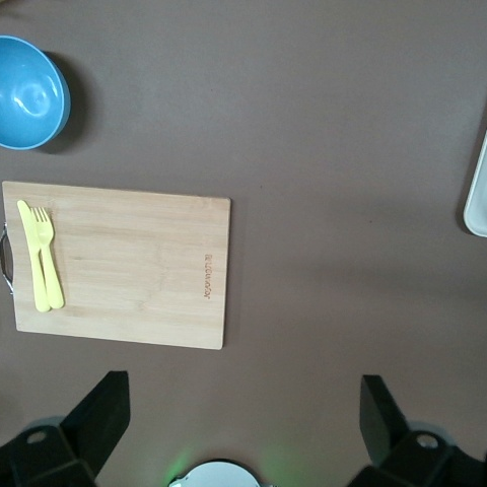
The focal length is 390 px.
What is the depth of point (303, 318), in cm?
61.6
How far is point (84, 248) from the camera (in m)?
0.581
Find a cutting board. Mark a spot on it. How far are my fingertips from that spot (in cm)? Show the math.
Where the fingertips would meet: at (245, 396), depth ≈ 16.4 cm
Cutting board: at (141, 258), depth ≈ 58.3 cm
Ahead = object depth − fingertip depth = 58.3 − 16.4 = 41.9 cm
Right of the fingertips ≈ -18.0 cm
Down from the fingertips ≈ -4.7 cm
Straight-line distance = √(ahead² + right² + down²) = √(41.9² + (-18.0)² + (-4.7)²) = 45.8 cm
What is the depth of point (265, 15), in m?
0.510
